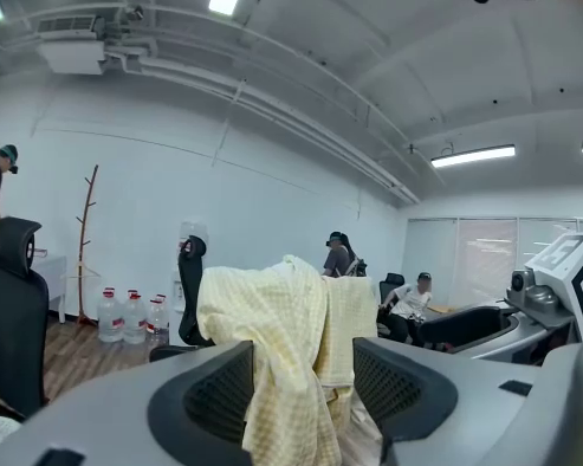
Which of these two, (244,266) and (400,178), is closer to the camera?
(244,266)

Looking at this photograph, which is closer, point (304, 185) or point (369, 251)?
point (304, 185)

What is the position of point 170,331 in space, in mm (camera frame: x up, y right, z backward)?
(-973, -1254, -1479)

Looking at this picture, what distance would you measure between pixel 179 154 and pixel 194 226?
0.87m

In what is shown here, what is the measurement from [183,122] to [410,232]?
4280 millimetres

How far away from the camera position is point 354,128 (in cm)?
286.5

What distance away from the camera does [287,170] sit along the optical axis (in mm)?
2454

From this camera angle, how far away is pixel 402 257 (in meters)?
3.41

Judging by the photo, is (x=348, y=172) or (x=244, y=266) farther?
(x=348, y=172)

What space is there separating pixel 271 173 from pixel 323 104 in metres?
1.51

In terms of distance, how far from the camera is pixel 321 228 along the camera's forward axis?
268.3 cm

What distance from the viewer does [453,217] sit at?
2621 millimetres

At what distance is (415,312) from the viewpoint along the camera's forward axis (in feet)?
6.55

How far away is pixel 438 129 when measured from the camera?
2190mm

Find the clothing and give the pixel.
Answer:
(285, 367)

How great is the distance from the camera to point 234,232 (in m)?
2.08

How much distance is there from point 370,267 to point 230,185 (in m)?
2.81

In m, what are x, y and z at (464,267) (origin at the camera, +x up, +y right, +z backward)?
(-0.521, 2.970, -2.276)
